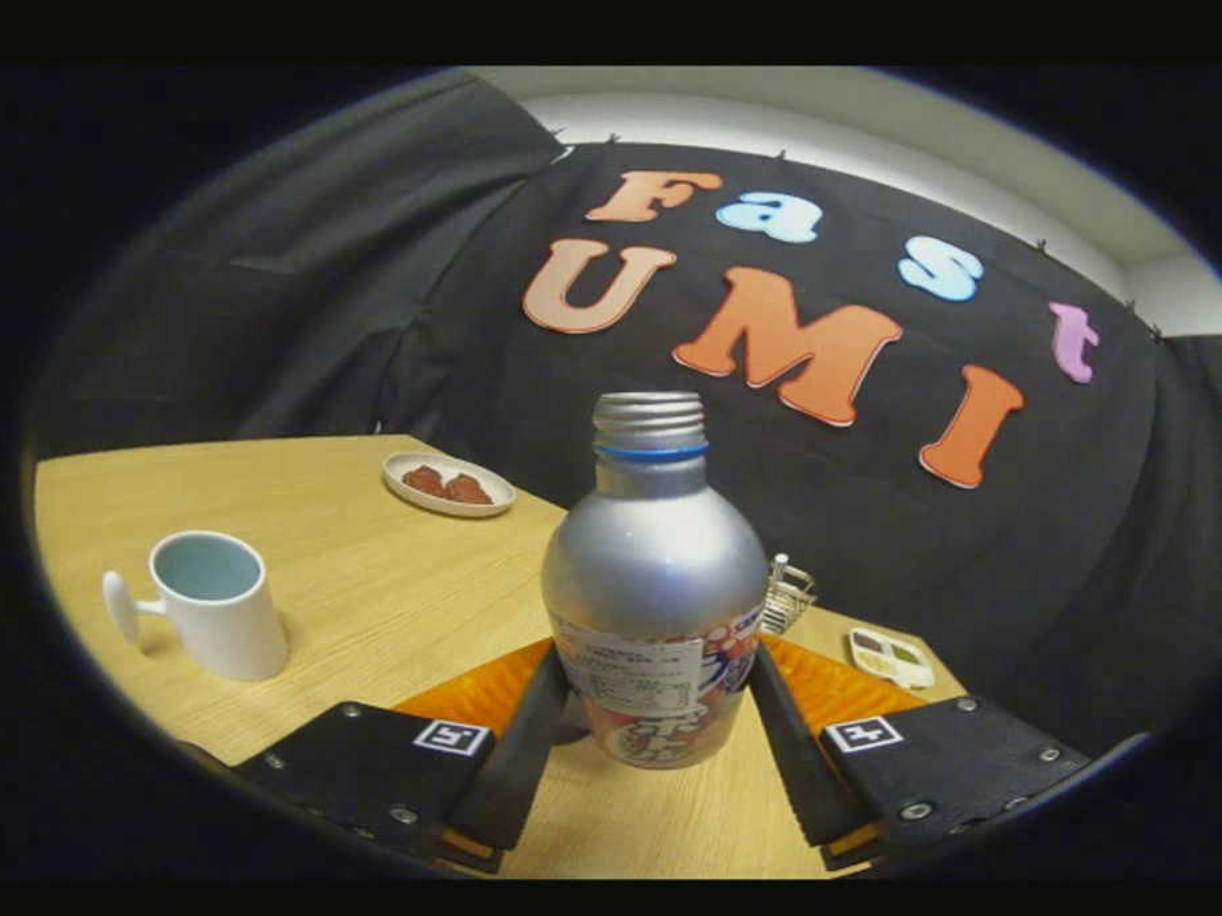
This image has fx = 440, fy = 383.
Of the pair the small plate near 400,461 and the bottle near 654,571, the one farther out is the small plate.
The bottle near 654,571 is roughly 2.3 inches across.
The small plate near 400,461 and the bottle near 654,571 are 25.5 inches apart.
